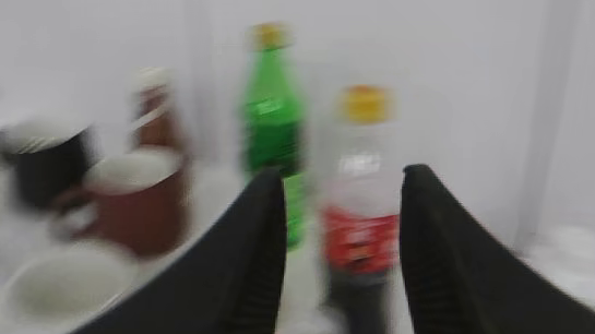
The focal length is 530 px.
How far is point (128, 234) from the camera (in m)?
0.48
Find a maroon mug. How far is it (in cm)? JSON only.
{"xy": [134, 189], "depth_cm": 46.9}
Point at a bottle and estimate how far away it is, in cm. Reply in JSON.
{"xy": [273, 110], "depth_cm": 45.4}
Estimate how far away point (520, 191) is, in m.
0.54
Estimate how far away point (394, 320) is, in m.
0.44
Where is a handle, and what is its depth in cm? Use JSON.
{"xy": [76, 200], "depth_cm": 53.9}
